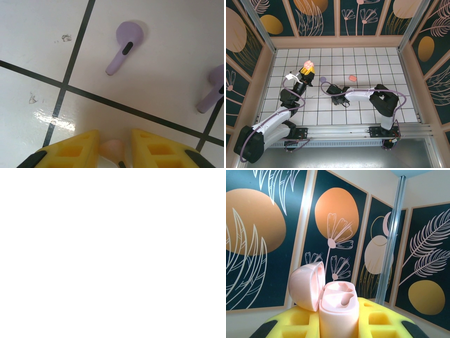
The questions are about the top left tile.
The left/right displacement of the pale pink earbud at (111, 147) relative to the tool tip is 2 millimetres left.
The distance from the camera to the pale pink earbud at (111, 147) is 91 millimetres.
